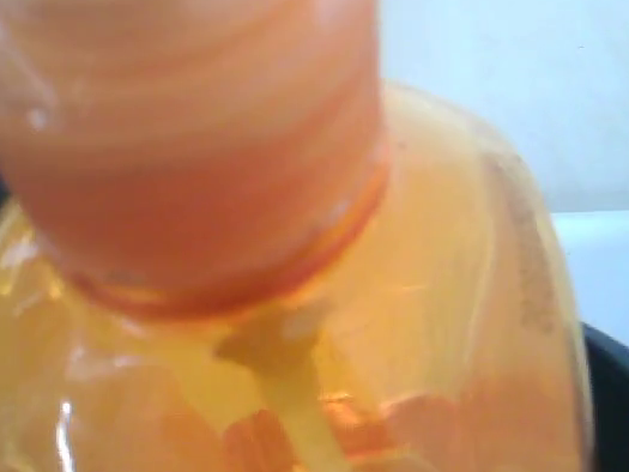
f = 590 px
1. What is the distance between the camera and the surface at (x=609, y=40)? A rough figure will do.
That's 41cm.
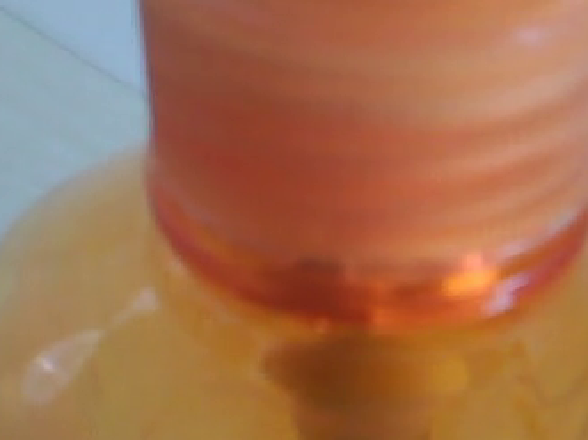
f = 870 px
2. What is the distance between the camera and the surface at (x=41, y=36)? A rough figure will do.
That's 45cm.
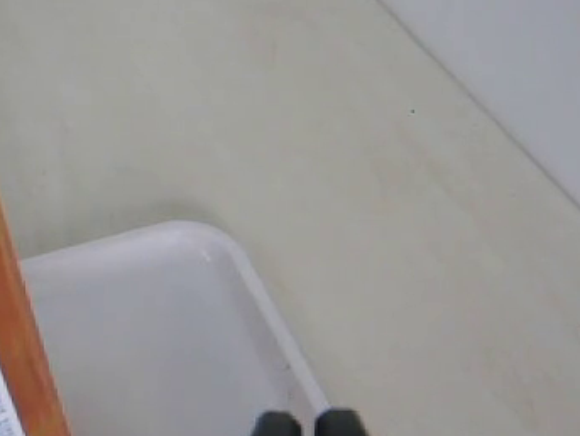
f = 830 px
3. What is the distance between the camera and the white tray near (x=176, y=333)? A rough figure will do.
That's 37cm.
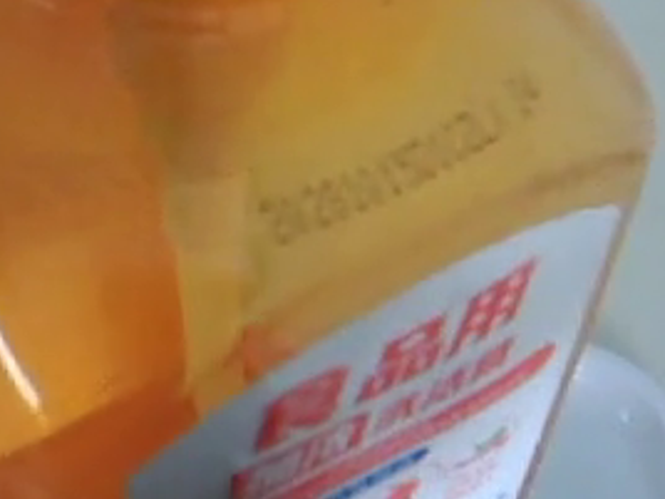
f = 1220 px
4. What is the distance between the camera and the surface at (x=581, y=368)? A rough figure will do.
That's 35cm.
